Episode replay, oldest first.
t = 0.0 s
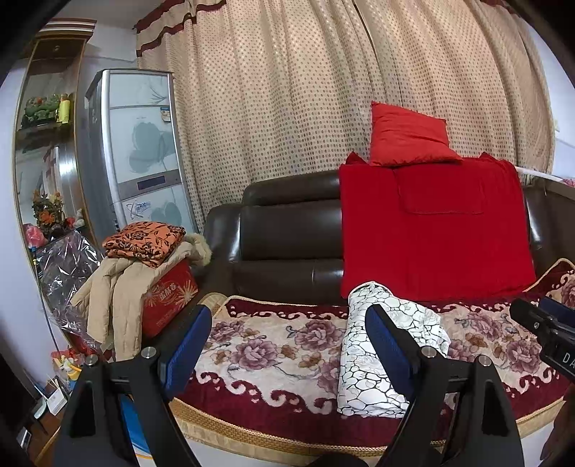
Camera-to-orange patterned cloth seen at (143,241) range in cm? About 62.5 cm
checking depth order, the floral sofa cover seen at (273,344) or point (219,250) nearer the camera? The floral sofa cover seen at (273,344)
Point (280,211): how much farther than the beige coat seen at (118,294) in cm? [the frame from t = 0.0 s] About 44.8 cm
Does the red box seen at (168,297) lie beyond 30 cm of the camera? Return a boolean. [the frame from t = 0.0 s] True
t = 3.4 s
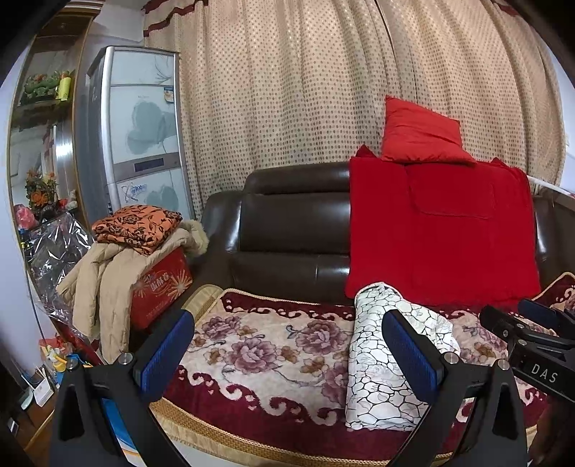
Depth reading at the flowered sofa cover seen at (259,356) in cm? About 52.7 cm
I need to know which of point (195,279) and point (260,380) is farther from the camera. Point (195,279)
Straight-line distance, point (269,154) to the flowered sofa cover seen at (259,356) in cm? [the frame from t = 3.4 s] About 90.0 cm
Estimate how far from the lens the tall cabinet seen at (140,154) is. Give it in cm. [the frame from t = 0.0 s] About 89.7 cm
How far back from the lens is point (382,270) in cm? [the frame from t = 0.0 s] About 72.9 cm
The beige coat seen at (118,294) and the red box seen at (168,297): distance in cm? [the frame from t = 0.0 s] About 20.0 cm
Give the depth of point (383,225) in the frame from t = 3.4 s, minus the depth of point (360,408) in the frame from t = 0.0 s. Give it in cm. 41.3 cm
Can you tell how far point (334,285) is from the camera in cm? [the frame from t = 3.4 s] About 73.5 cm
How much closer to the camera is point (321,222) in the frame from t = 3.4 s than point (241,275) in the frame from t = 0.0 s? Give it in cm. 13.6 cm
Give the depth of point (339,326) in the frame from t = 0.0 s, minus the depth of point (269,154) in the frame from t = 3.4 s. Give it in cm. -39.6 cm
